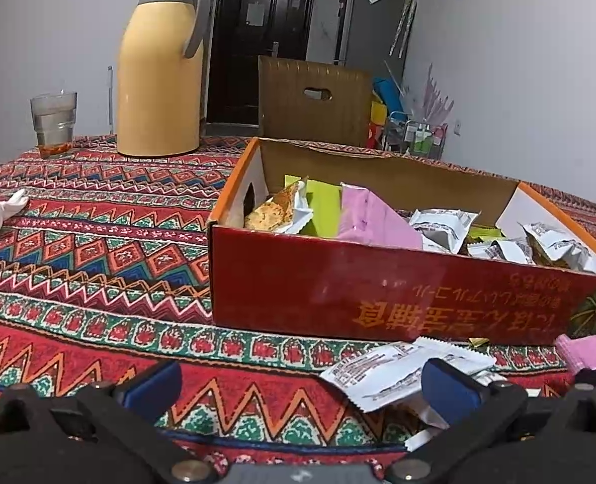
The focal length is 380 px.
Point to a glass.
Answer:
(54,122)

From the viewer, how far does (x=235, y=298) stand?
0.713ft

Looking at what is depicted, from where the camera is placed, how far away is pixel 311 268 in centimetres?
20.6

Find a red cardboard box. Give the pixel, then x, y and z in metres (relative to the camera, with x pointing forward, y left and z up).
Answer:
[410,293], at (0.213, -0.066, -0.030)

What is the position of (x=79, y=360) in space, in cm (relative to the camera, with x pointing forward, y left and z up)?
(18.5, 12.8, -6.7)

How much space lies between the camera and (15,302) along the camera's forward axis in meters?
0.214

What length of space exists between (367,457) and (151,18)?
0.591m

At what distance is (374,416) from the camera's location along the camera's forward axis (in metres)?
0.180

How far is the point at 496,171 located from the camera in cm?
149.0

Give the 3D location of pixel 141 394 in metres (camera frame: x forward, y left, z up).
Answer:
(0.099, 0.047, -0.045)

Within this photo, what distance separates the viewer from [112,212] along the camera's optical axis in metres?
0.361

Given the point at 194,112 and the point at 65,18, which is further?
the point at 65,18

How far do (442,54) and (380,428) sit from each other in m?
2.463

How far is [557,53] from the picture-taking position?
39.81 inches

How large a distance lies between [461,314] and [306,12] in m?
4.921

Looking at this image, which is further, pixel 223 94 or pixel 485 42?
pixel 223 94

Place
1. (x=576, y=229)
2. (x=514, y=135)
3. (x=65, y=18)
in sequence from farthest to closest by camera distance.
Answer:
(x=65, y=18), (x=514, y=135), (x=576, y=229)

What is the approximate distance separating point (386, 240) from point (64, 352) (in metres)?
0.213

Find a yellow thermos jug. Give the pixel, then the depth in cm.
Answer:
(161, 65), 48.8 cm

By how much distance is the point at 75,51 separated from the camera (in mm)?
2217
